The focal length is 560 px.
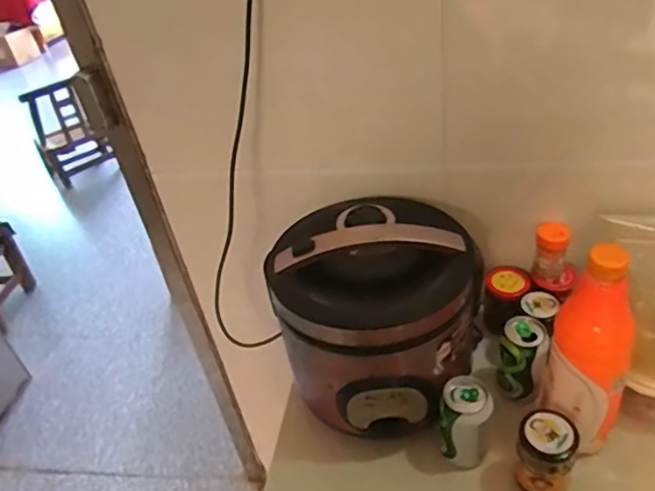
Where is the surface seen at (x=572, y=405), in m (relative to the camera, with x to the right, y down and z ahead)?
(0.286, 0.187, 0.642)

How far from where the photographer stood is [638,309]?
636 millimetres

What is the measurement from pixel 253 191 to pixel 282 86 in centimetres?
15.9

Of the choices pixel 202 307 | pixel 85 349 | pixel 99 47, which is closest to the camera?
pixel 99 47

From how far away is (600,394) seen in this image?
2.048ft

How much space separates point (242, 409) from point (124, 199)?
4.249ft

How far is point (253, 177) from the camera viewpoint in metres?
0.829

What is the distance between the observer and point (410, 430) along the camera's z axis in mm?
727

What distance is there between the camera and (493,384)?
0.779m

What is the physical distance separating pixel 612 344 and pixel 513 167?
0.268 meters

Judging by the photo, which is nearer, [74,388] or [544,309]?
[544,309]

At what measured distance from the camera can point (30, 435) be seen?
4.858 ft

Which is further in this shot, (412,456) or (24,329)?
(24,329)

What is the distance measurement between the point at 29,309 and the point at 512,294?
157.7cm

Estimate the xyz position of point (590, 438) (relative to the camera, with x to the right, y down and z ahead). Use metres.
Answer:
(0.318, 0.234, 0.663)

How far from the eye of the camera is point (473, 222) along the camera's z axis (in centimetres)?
80.7

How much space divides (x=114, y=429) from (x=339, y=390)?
1.027 meters

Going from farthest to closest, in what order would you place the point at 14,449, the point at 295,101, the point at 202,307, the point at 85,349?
the point at 85,349
the point at 14,449
the point at 202,307
the point at 295,101

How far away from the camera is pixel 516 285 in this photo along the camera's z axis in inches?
32.10

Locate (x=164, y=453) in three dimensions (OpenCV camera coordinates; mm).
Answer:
(-400, 513, 1423)

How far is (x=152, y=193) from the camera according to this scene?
0.855 meters

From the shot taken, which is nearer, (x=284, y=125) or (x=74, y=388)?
(x=284, y=125)

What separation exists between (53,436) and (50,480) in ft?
0.388
